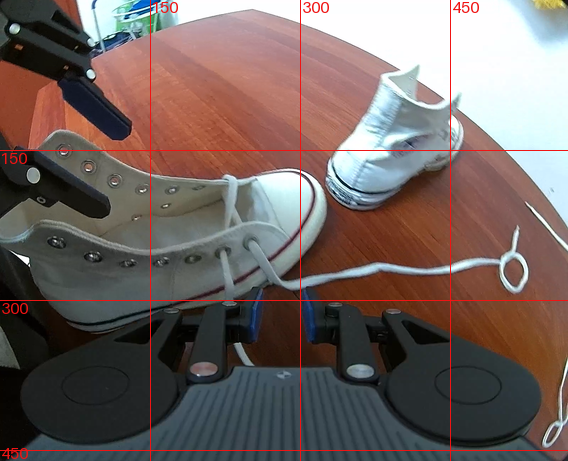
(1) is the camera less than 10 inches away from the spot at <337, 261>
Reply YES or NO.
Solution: YES
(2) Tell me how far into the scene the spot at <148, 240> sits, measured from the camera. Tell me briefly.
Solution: The spot at <148, 240> sits about 7.1 inches away.
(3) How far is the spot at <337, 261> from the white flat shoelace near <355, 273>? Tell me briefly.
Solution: Straight line: 0.7 inches.
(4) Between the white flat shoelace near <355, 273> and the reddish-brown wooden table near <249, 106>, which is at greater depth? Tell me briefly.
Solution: The reddish-brown wooden table is the more distant one.
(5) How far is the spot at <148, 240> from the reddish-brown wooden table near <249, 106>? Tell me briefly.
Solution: 8.8 inches or so.
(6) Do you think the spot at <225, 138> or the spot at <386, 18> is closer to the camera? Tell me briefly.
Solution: The spot at <225, 138> is nearer the lens.
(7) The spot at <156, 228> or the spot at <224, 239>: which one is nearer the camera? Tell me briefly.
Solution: Closer: the spot at <224, 239>
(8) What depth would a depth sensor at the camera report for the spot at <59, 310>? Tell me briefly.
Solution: It's roughly 5.2 inches from the lens.
